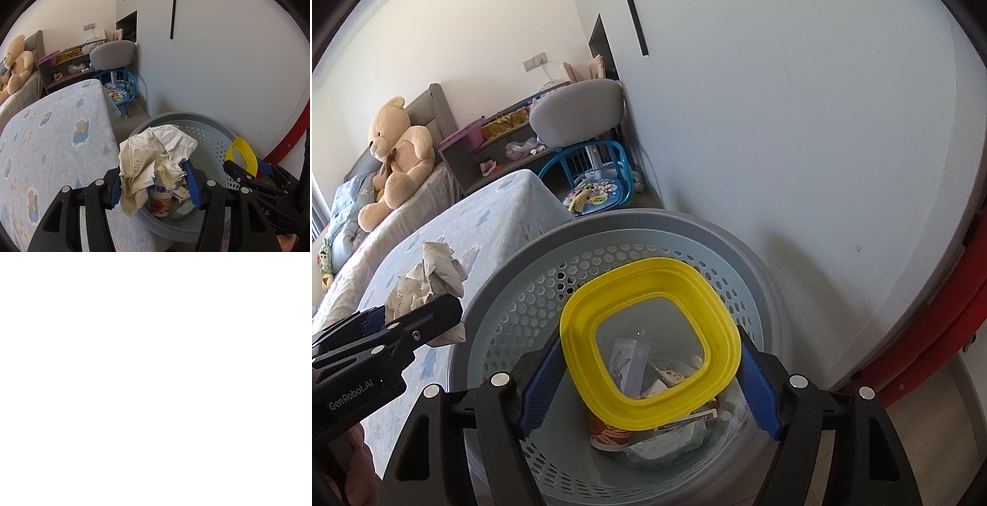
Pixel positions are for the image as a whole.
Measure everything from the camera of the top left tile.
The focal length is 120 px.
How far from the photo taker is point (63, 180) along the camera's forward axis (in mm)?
164

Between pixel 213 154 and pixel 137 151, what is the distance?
0.879 feet

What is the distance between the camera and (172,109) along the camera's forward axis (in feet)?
2.000

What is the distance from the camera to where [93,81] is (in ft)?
1.463

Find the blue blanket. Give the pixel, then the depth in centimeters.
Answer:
(54, 132), 24.3 centimeters

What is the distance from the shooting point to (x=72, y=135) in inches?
9.47

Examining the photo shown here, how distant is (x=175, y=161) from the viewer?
0.103 meters

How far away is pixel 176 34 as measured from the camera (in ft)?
1.185

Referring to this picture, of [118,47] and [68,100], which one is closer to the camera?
[68,100]

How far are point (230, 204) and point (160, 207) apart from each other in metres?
0.287

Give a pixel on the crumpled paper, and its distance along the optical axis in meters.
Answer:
[155, 161], 0.100 meters

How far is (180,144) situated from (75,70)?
4.445ft

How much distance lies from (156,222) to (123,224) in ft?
0.191

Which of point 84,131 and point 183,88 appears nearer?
point 84,131

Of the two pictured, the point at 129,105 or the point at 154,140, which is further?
the point at 129,105

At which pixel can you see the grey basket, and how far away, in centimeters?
[203,124], 27.6 centimeters

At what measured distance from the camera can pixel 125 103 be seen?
834 millimetres

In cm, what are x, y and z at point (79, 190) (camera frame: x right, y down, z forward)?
(-5.8, 4.4, 6.9)

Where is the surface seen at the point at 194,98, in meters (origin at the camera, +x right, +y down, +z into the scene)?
(0.150, -0.129, 0.427)

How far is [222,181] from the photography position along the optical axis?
25.9 cm
